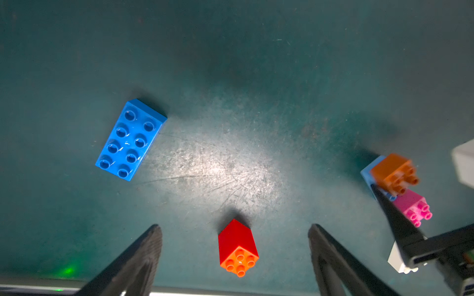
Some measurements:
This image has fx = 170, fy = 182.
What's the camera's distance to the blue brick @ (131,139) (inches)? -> 5.6 inches.
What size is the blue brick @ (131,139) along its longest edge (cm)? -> 6.5 centimetres.
